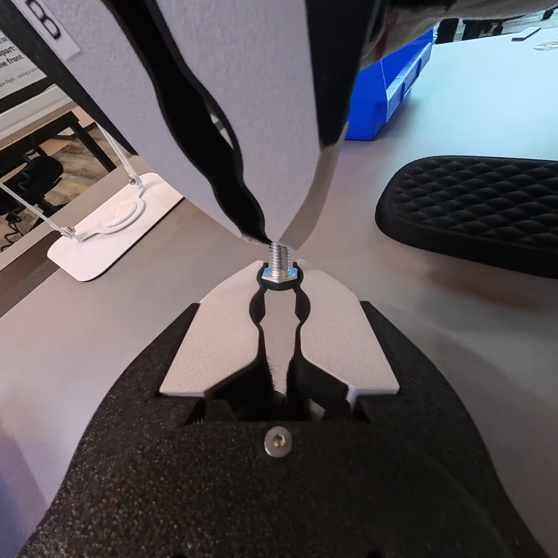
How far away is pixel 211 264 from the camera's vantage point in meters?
0.28

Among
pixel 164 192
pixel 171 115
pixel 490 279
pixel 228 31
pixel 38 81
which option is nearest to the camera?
pixel 228 31

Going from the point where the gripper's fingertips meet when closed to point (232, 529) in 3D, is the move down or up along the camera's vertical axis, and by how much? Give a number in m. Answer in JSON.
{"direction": "down", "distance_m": 0.050}

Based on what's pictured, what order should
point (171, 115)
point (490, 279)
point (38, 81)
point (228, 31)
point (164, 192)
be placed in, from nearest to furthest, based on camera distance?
point (228, 31)
point (171, 115)
point (490, 279)
point (38, 81)
point (164, 192)

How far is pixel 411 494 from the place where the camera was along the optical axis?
0.139ft

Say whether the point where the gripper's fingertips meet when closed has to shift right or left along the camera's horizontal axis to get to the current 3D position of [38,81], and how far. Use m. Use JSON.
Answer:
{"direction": "left", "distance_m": 0.258}

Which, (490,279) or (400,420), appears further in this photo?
(490,279)

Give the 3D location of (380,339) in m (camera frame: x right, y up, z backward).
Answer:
(0.034, -0.020, -0.078)

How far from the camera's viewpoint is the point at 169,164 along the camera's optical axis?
7.6 centimetres

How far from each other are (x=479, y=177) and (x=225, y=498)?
301 millimetres

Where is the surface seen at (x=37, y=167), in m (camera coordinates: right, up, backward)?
(-1.533, 0.708, -1.483)

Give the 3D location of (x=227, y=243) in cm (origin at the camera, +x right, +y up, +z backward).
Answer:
(-6.4, 4.4, -29.1)

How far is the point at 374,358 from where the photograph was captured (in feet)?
0.24

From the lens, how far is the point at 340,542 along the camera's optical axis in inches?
1.48

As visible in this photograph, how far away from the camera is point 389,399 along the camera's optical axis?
6.1 cm

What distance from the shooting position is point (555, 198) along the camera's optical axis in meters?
0.19

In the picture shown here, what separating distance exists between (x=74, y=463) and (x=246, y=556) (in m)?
0.04

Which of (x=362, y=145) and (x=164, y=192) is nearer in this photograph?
(x=362, y=145)

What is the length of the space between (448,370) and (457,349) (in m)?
0.02

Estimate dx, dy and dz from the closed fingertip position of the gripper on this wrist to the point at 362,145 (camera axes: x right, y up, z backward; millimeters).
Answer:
(121, 185, -195)

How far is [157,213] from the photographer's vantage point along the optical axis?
368 mm

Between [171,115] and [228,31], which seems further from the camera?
[171,115]

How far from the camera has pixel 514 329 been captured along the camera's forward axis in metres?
0.16

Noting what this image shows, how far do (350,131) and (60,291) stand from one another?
1.524 ft

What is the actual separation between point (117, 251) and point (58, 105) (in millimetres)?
172

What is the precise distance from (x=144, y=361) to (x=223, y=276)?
0.19 m

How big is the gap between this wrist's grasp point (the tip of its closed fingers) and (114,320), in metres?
0.23
